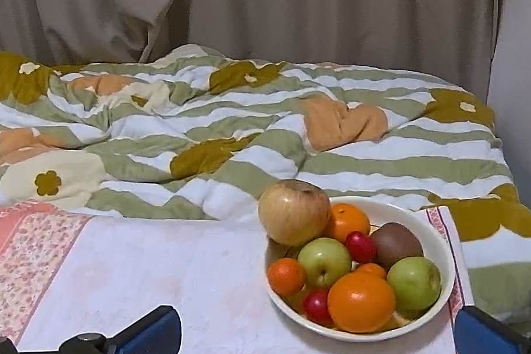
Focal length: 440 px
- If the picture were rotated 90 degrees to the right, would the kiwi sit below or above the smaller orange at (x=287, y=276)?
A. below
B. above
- A
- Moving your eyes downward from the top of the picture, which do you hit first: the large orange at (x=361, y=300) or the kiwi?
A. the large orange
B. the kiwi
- B
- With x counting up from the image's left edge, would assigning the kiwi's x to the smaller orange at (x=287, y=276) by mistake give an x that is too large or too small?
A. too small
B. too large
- B
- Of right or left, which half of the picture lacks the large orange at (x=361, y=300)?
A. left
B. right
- A
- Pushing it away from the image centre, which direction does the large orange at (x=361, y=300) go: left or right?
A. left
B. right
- B
